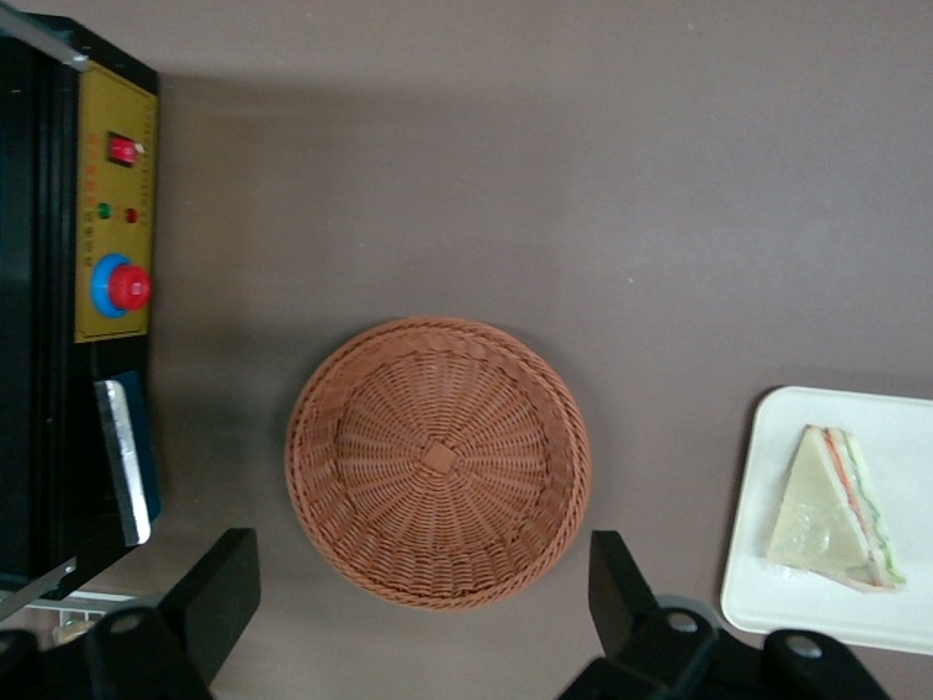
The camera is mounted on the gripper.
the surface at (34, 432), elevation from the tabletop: 14 cm
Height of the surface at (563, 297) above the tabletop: 0 cm
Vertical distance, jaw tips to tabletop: 41 cm
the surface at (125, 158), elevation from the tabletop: 6 cm
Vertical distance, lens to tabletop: 56 cm
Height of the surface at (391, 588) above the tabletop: 5 cm
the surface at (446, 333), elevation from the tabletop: 5 cm
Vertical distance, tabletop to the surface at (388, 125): 0 cm
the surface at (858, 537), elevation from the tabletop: 4 cm
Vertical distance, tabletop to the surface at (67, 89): 13 cm
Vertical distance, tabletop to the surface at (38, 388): 14 cm
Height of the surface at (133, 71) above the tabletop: 5 cm
